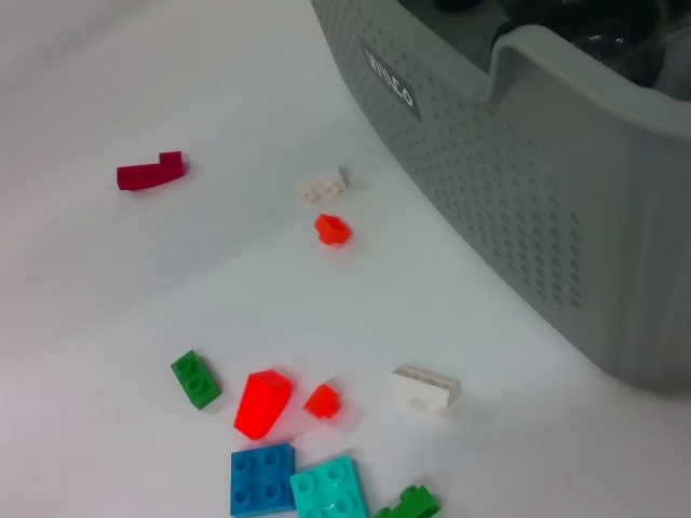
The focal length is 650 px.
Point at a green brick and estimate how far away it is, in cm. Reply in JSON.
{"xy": [192, 375], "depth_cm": 37.5}
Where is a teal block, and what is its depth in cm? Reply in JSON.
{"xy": [327, 491], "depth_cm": 31.5}
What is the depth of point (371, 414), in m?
0.339
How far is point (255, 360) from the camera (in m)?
0.377
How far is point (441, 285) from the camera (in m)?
0.366
